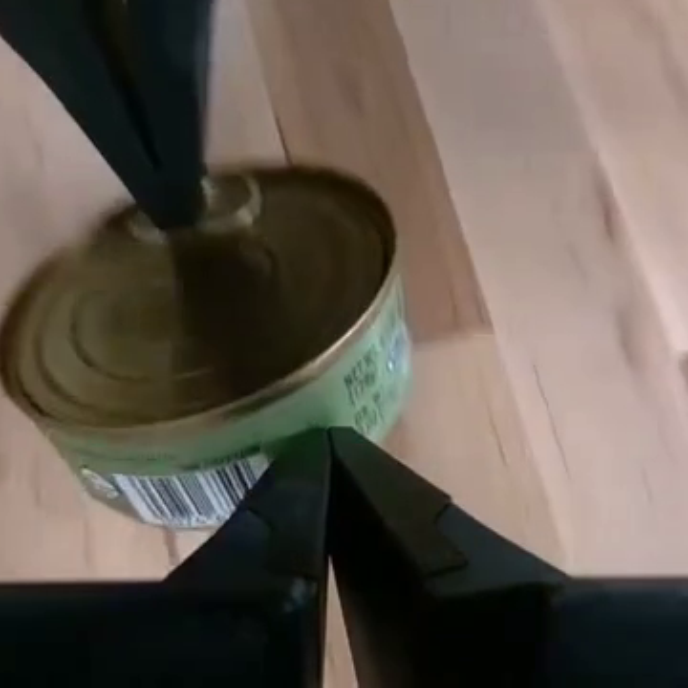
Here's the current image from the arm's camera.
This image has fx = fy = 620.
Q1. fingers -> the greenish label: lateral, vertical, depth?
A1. 2.8 centimeters left, 0.7 centimeters down and 0.1 centimeters forward

